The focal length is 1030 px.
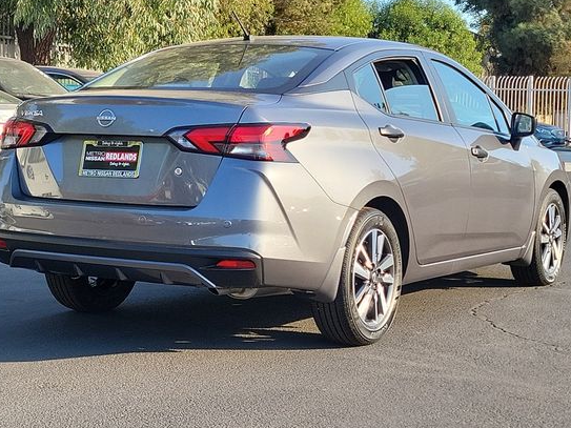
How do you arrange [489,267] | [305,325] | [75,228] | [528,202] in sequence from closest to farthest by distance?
[75,228] → [305,325] → [528,202] → [489,267]

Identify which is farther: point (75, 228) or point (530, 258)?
point (530, 258)

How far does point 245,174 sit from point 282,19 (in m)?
33.0

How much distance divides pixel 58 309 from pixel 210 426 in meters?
2.55

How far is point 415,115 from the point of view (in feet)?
20.3

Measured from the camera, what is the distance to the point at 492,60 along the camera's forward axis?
4843 centimetres

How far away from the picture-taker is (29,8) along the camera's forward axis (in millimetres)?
20673

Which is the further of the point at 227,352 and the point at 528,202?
the point at 528,202

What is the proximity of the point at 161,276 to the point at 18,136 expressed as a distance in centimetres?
121

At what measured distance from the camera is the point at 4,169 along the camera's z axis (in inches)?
216

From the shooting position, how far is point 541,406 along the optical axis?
4521 mm

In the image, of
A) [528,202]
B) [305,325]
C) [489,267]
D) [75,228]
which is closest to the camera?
[75,228]

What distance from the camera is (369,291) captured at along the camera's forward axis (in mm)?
5486

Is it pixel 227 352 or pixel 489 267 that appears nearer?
pixel 227 352

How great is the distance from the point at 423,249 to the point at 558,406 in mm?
1634

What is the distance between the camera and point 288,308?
21.6 ft

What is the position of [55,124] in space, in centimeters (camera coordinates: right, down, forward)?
(-118, -46, 525)

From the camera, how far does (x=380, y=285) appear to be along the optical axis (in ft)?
18.3

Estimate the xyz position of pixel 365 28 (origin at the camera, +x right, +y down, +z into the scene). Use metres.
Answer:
(3.57, -8.28, 45.79)

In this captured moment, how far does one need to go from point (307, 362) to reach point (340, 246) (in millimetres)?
606

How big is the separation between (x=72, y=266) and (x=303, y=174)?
1250mm

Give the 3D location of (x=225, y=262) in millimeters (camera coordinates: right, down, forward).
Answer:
(-282, 227, 4817)

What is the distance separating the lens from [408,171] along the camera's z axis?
572 cm
